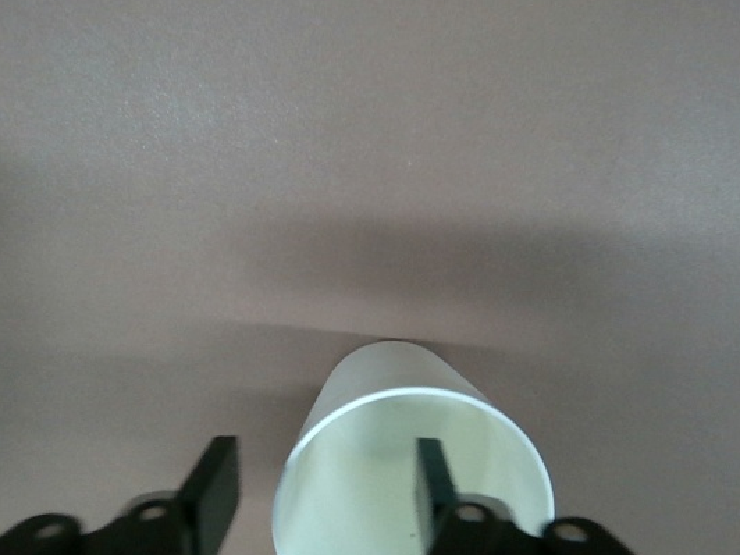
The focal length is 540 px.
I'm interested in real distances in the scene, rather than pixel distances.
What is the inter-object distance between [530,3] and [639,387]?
0.162m

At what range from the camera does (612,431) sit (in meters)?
0.234

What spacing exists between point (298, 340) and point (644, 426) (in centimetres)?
15.4

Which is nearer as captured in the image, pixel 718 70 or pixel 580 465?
pixel 718 70

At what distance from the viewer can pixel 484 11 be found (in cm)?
20.3

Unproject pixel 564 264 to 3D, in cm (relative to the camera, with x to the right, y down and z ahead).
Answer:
(7.9, -0.5, 22.1)

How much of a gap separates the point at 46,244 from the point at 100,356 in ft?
0.163

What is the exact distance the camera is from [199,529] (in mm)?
124

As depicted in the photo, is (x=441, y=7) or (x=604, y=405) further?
(x=604, y=405)

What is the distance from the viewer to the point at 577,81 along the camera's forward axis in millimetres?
209

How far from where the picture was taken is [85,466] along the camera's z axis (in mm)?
226

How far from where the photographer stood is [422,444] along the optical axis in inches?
6.08

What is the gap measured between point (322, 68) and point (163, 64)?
0.060 metres

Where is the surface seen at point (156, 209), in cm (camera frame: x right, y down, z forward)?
(-8.4, -2.7, 20.9)

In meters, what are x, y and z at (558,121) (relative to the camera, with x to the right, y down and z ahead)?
(0.073, -0.061, 0.211)

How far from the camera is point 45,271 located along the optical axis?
0.211 m

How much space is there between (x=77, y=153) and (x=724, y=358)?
27.7cm

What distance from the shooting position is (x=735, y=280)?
0.225 m

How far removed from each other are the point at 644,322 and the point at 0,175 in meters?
0.265

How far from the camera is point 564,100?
0.688 ft

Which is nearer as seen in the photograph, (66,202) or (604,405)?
(66,202)
